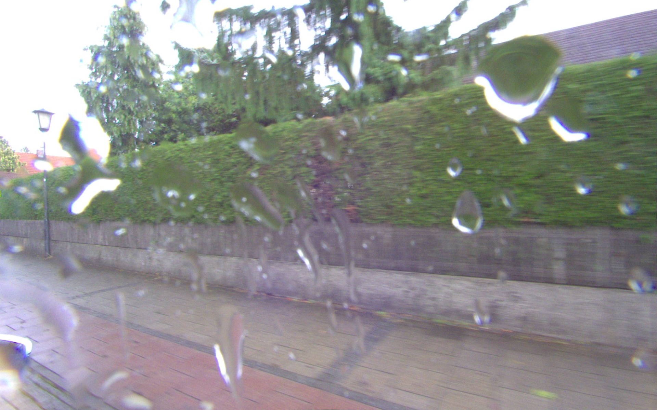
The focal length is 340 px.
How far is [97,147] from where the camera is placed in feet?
37.3

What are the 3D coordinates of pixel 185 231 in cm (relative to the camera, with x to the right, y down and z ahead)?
(-274, 37, 641)

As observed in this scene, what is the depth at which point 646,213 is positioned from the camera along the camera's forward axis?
2.97 meters

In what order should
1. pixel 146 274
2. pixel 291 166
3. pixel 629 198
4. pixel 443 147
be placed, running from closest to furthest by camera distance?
pixel 629 198
pixel 443 147
pixel 291 166
pixel 146 274

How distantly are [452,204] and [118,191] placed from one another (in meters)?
7.22

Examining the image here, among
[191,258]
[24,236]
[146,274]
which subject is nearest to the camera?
[191,258]

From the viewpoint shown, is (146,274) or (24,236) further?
(24,236)

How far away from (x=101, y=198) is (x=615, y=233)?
9473mm

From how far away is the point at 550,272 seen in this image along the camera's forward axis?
3.37 m

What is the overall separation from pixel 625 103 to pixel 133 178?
7998 millimetres

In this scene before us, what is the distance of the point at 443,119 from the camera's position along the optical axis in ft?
12.7

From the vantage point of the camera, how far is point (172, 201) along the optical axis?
6436mm

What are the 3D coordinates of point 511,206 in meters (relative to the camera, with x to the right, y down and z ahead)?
(1.89, -0.05, 3.48)

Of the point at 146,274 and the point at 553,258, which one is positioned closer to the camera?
the point at 553,258

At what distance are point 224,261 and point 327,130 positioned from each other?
9.19 ft

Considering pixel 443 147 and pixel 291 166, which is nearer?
pixel 443 147

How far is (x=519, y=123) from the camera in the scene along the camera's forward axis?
11.4 feet

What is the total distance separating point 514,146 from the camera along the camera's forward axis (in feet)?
11.4

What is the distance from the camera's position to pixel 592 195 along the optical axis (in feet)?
10.3

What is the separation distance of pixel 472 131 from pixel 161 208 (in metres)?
5.75

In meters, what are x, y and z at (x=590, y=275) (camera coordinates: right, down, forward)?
(2.50, 0.59, 3.22)

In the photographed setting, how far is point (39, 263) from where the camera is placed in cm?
861

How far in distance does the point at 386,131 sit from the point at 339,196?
102 centimetres
